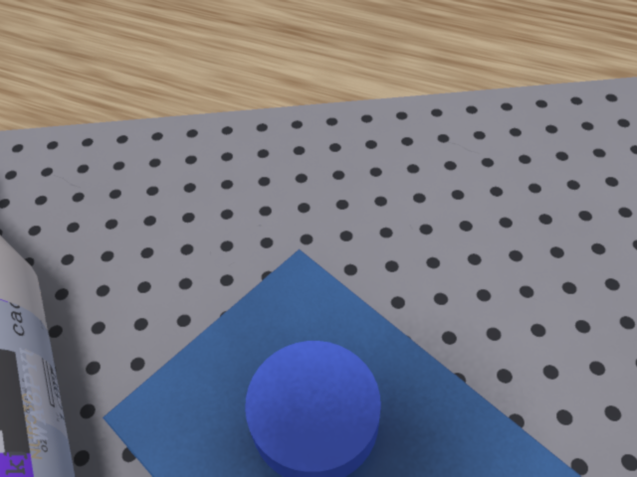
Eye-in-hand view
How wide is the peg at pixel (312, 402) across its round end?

~0.04 m

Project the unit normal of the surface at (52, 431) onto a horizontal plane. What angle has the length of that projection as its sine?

~80°

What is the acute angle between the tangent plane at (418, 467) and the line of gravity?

~90°

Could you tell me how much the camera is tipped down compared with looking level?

~55°

